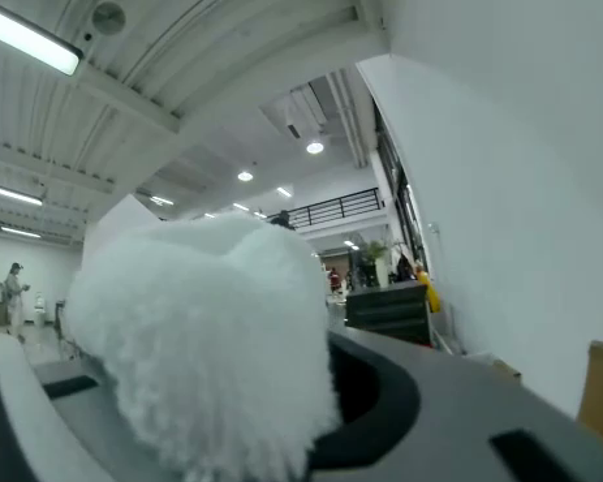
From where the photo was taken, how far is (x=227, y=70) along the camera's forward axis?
1.200 metres

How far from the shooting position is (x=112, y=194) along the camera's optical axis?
7.151 ft

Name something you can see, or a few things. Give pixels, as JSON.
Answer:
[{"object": "white terry towel", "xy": [198, 352]}]

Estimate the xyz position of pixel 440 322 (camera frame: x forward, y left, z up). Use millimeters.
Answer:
(1570, -1282, -757)

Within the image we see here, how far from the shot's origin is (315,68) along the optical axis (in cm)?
111.1

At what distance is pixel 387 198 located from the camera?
5.204 meters

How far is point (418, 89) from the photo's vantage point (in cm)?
89.3

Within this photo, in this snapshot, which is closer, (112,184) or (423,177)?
(423,177)

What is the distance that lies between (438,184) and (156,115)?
2.382 metres

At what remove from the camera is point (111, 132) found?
136.2cm

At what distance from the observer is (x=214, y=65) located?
3.664ft

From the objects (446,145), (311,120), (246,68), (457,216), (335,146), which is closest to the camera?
(446,145)

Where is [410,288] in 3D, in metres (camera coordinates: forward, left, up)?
(1.056, -0.628, -0.277)

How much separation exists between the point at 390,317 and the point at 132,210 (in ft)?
19.127

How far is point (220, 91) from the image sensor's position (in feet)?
4.360

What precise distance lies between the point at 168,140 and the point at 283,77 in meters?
1.322

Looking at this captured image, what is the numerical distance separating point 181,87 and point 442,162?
2.079 meters

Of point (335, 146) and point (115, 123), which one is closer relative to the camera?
point (115, 123)
